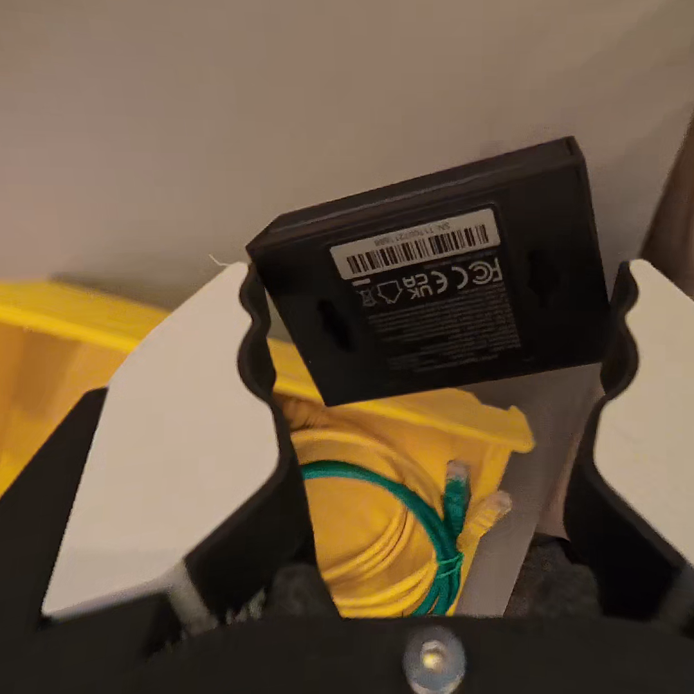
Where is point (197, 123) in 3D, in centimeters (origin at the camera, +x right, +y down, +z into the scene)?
(-8.2, -12.9, 30.1)

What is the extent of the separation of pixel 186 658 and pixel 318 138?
28.8 centimetres

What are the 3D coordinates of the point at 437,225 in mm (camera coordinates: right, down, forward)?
(21, -29, 116)

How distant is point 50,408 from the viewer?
0.344m

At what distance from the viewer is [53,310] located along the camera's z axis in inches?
9.67

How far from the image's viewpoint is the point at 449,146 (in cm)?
29.7

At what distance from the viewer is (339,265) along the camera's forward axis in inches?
5.07

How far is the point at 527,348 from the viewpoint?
0.427 feet

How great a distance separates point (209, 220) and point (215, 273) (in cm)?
3.1

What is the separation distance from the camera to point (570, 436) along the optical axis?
34.6 centimetres

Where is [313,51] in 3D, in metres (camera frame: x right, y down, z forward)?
(-0.018, -0.170, 0.287)

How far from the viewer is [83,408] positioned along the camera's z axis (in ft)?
0.299

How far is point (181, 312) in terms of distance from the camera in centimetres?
11.0

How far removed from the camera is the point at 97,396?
9.4 centimetres
